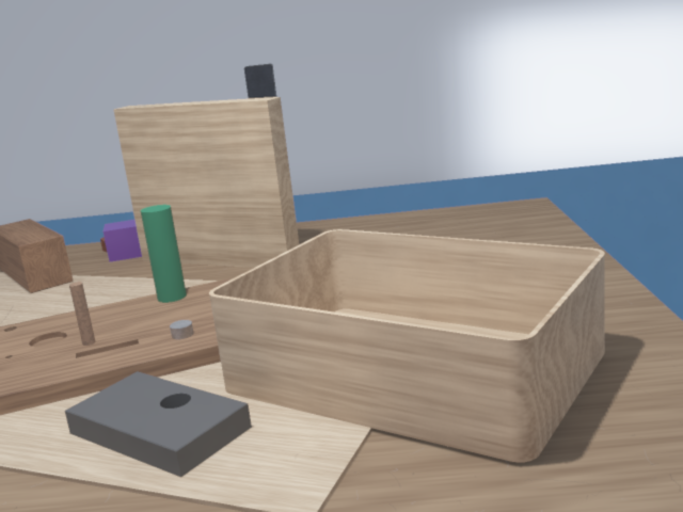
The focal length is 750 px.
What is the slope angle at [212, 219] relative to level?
90 deg
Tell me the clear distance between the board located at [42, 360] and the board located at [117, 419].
17 millimetres
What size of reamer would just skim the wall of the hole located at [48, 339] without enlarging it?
25 millimetres
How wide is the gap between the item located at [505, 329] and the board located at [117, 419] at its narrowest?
22 millimetres
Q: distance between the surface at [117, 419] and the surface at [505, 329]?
237 millimetres
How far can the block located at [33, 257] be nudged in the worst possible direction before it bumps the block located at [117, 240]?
47 millimetres
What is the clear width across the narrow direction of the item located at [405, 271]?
127 millimetres
